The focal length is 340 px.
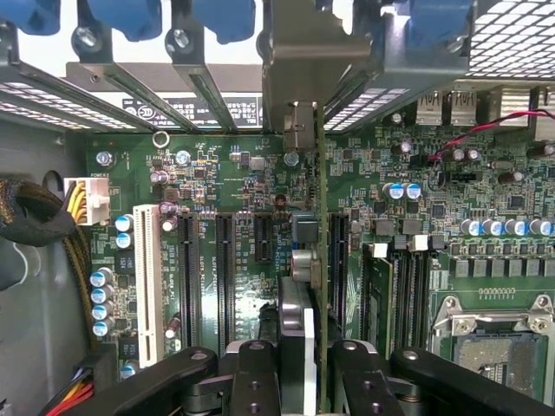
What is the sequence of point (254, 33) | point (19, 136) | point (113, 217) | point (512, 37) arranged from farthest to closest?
point (113, 217) > point (19, 136) > point (512, 37) > point (254, 33)

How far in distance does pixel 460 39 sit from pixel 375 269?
125 mm

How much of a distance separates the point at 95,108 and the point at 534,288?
0.795 feet

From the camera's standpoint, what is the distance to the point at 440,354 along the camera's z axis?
0.647ft

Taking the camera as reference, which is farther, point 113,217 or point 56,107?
point 113,217

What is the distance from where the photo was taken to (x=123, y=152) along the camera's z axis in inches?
7.11

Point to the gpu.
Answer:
(301, 259)

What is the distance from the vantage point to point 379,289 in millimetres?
171

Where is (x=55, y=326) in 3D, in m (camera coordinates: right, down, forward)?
(-0.108, 0.056, 0.165)

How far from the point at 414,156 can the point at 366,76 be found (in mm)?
115

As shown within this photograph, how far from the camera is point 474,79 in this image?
151 mm

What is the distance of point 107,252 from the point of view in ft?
0.603

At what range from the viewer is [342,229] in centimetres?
18.2

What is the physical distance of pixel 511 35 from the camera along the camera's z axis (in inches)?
4.15

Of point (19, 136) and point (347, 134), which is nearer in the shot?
point (19, 136)

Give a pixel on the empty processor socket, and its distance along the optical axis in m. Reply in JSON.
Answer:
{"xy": [494, 342], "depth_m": 0.197}

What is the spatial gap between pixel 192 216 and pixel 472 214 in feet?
0.510

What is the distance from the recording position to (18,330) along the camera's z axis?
0.467ft

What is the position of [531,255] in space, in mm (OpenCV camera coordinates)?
(147, 25, 195)
